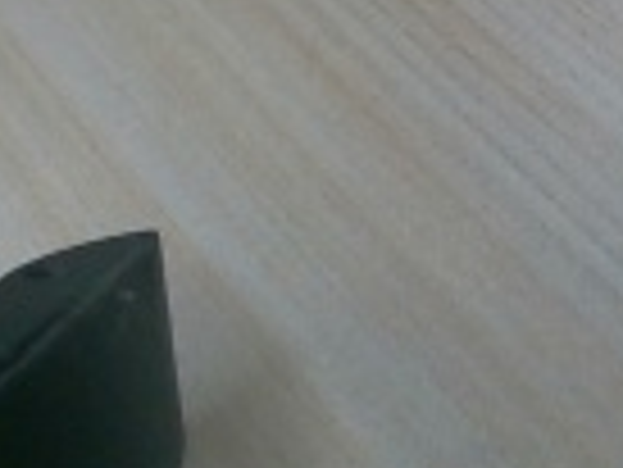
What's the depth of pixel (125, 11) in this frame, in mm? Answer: about 130mm
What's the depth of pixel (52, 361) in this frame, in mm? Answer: about 71mm
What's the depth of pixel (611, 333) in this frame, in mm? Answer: about 98mm
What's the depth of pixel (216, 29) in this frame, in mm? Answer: about 126mm
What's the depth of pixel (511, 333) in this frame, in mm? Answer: about 101mm
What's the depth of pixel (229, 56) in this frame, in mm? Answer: about 124mm
